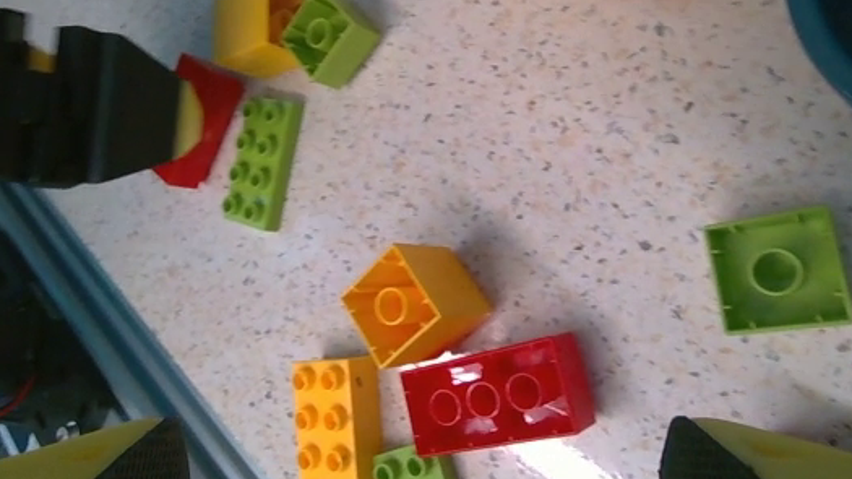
In the camera's view, would moving the gripper a little to the left bring it sideways nearer to the yellow brick at column 252, row 17? yes
Using the usual image convention with the origin at the top-left corner, which has a smaller row index: the red lego at column 518, row 393 or the yellow brick at column 252, row 17? the yellow brick
Scanning this photo from bottom to top, which of the red lego at column 518, row 393 or the yellow lego at column 417, row 301 do you reach last? the yellow lego
If a tool must reach the yellow brick at column 252, row 17 from the side not facing the red lego at column 518, row 393, is that right or left, from the camera's view? left
